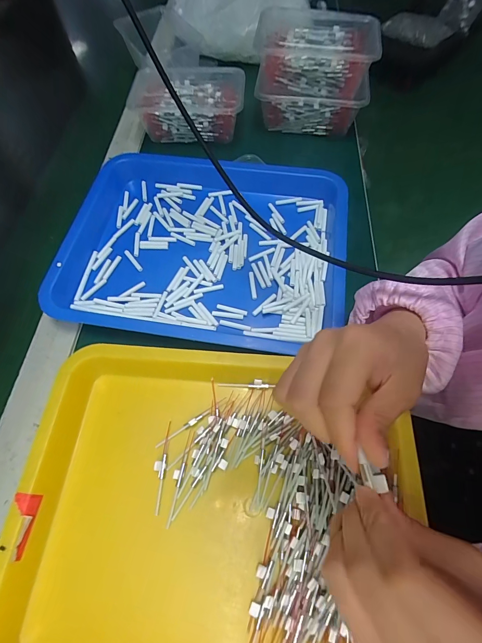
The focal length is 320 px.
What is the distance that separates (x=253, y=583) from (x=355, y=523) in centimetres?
16.5

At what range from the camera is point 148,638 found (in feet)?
0.796

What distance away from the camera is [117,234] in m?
0.416

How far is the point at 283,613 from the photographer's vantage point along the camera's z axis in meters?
0.238

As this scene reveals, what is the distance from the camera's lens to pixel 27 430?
314 mm

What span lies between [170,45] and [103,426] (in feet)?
2.286

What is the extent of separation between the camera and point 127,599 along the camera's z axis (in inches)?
10.02

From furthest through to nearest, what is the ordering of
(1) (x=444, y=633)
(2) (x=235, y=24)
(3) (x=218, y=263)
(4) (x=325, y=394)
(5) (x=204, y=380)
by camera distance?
(2) (x=235, y=24) > (3) (x=218, y=263) > (5) (x=204, y=380) > (4) (x=325, y=394) > (1) (x=444, y=633)

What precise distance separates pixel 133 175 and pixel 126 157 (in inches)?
1.02

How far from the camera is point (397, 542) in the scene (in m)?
0.131

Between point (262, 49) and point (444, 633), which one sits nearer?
point (444, 633)

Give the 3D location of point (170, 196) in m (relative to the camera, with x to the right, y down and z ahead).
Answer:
(-0.099, -0.175, 0.442)

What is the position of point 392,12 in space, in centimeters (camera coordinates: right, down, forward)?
(74.8, -152.6, 156.4)

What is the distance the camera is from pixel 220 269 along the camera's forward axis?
0.387 metres

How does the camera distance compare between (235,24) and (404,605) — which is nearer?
(404,605)

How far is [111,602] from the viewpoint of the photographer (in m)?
0.251

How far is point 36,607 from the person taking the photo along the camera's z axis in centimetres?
23.4

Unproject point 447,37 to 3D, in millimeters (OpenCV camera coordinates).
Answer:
(1073, -1469, 1638)

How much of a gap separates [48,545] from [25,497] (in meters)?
0.043

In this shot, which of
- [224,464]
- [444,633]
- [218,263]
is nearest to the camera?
[444,633]

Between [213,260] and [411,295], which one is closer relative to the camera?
[411,295]

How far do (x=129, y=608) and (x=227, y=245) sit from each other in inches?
14.40

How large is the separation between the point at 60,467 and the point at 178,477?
0.342 feet
